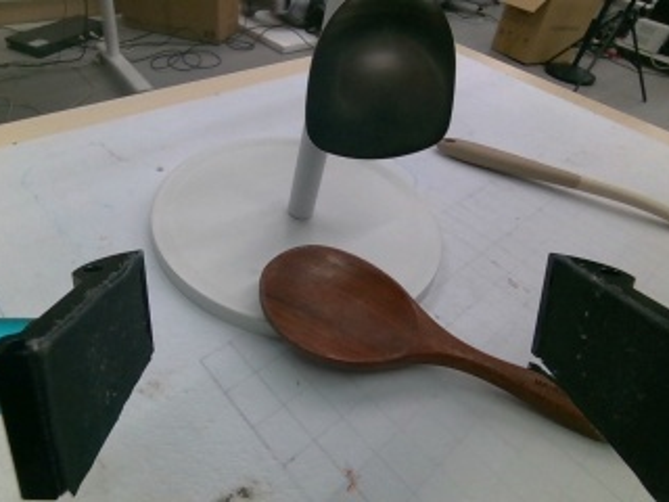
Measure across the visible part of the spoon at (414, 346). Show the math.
True size ≈ 20.1 cm
Edge pixels: (265, 272), (601, 440)
Apparent size = √((601 − 265)² + (440 − 272)²) = 376 px
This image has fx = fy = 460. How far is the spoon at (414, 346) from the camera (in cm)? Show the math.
Distance = focal length × true size ÷ apparent size = 460 × 20.1 ÷ 376 = 24.6 cm
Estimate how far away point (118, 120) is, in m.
0.417
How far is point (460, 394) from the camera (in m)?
0.252
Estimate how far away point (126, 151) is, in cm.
38.2
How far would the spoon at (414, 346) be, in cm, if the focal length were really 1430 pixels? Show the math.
Distance = focal length × true size ÷ apparent size = 1430 × 20.1 ÷ 376 = 76.4 cm
